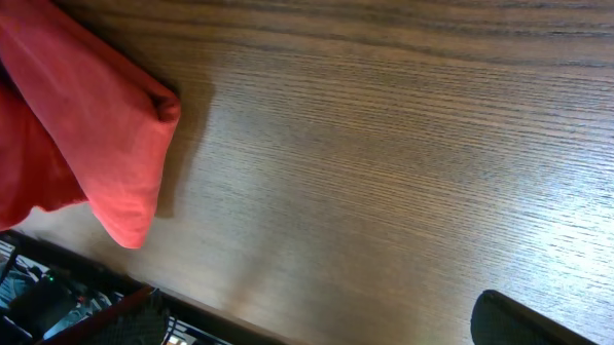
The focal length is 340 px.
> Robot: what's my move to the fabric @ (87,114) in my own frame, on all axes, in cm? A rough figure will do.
Left: 16 centimetres, up: 2 centimetres, forward: 15 centimetres
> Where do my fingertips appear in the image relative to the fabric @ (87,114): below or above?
Below
